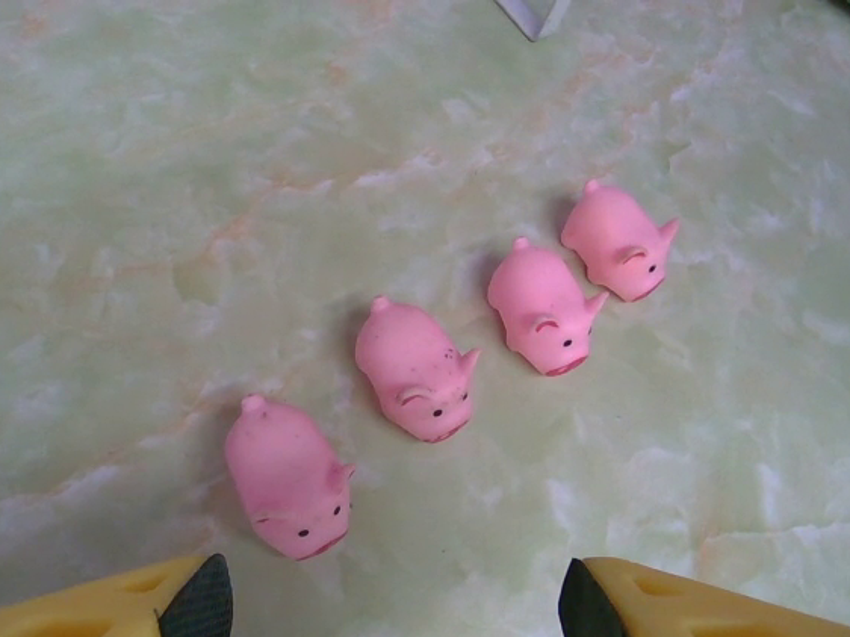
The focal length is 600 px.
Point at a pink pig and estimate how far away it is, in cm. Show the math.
Location: (289, 475)
Edges: (237, 421), (339, 539)
Size in pixels = √((339 - 237)² + (539 - 421)²) = 156 px
Actual size ≈ 4.5 cm
Distance = focal length × actual size / size in pixels = 600 × 4.5 / 156 = 17.3 cm
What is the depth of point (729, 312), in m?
0.25
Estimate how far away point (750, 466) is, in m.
0.23
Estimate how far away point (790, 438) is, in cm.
23.7
